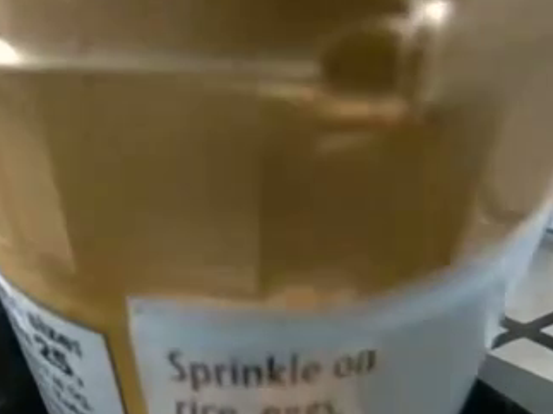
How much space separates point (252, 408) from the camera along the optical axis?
5.9cm

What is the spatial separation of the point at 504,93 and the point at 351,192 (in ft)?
0.051

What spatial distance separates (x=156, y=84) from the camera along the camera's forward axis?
0.154 feet

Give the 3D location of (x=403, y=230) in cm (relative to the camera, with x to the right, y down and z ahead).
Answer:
(1.2, 0.2, 5.6)

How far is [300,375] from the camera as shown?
0.059m

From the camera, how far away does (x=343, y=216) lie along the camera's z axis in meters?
0.054

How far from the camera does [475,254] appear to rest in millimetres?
60

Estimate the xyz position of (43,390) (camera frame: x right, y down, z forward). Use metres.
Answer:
(-0.031, 0.025, 0.068)

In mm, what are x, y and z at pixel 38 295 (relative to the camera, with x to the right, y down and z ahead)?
(-26, 10, 57)

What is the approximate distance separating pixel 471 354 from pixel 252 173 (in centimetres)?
3.6

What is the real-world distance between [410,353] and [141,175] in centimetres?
3.5

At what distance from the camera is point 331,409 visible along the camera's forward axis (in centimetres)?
6.2

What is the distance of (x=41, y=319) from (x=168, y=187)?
0.077 ft

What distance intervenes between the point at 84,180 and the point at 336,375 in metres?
0.033

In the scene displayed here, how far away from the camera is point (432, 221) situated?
0.056m

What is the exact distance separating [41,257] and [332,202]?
3.0 centimetres

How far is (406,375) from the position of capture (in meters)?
0.064

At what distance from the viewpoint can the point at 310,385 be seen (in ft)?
0.195
